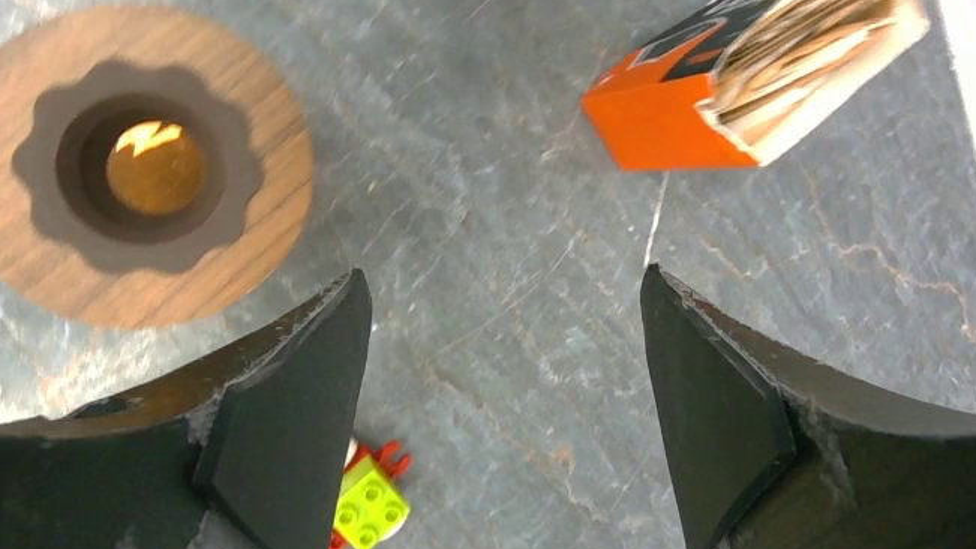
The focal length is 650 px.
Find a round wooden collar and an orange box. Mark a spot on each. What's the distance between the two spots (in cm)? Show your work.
Round wooden collar: at (129, 150), depth ≈ 21.2 cm
Orange box: at (690, 108), depth ≈ 30.4 cm
Difference in the image plane ≈ 21.1 cm
Depth difference = 30.4 - 21.2 = 9.2 cm
Straight-line distance = √(difference in the image plane² + depth difference²) = √(21.1² + 9.2²) = 23.0 cm
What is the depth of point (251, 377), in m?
0.085
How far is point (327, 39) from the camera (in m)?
0.350
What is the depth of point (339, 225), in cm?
35.7
